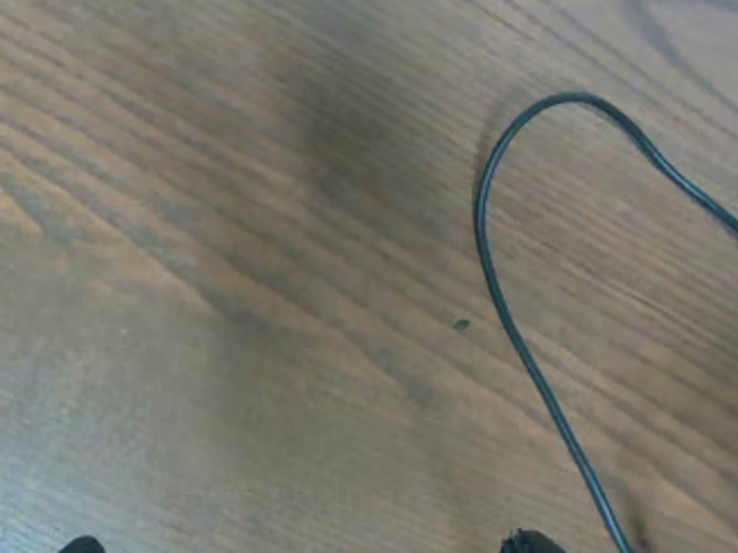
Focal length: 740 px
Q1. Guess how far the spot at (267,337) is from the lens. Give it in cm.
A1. 29.4 centimetres

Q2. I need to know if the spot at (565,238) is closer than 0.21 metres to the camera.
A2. no

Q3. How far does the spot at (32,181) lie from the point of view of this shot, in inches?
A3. 11.0 inches

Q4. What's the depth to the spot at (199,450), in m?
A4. 0.275 metres

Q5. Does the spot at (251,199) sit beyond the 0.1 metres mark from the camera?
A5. yes

